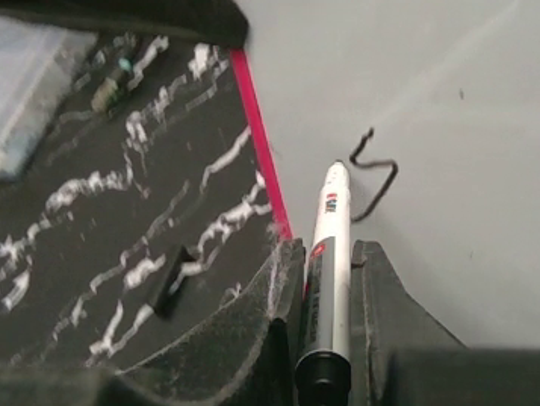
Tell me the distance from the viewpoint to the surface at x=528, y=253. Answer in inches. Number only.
8.6

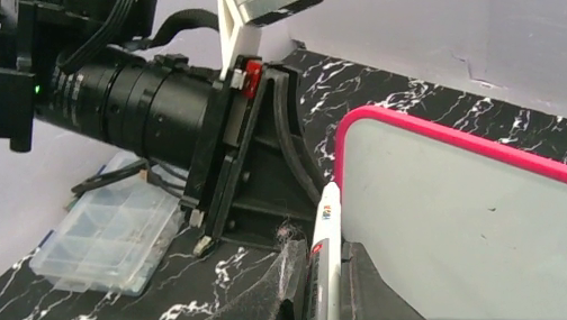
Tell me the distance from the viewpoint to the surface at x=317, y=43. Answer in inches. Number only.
36.0

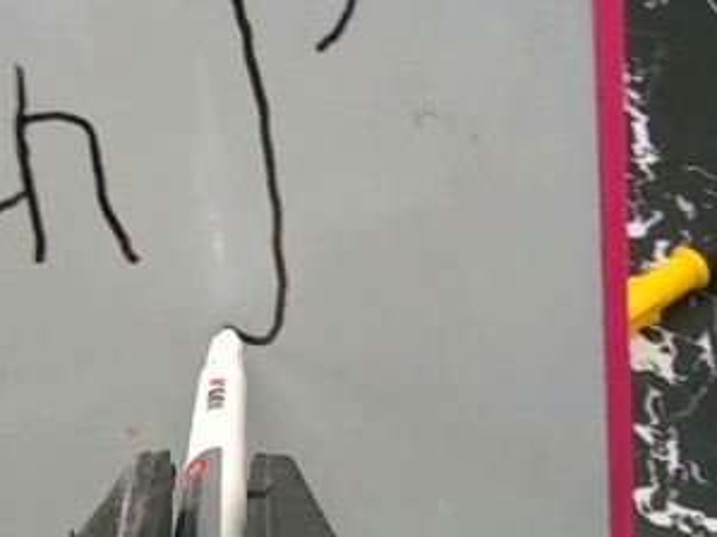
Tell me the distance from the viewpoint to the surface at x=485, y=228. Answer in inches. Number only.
9.7

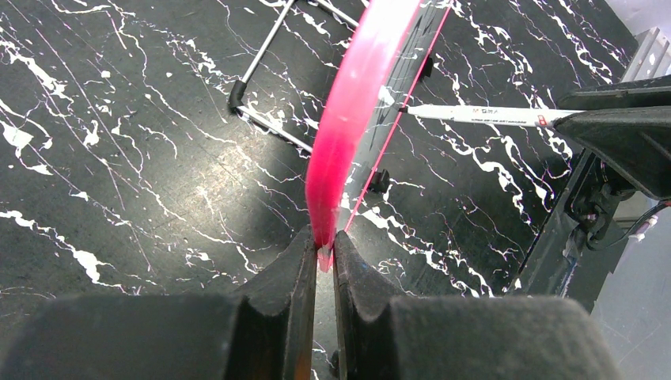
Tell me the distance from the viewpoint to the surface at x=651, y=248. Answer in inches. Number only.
19.2

